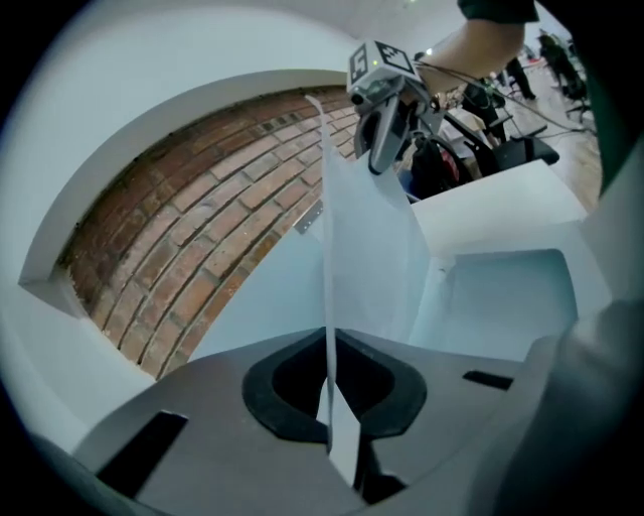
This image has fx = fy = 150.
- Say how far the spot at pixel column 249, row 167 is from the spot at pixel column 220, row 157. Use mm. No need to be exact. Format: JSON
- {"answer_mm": 83}
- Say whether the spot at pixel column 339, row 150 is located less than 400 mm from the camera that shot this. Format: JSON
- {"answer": false}
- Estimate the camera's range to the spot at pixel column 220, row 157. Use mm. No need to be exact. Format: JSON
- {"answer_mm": 316}
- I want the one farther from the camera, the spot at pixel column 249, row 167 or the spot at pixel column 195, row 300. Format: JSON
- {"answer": "spot at pixel column 249, row 167"}
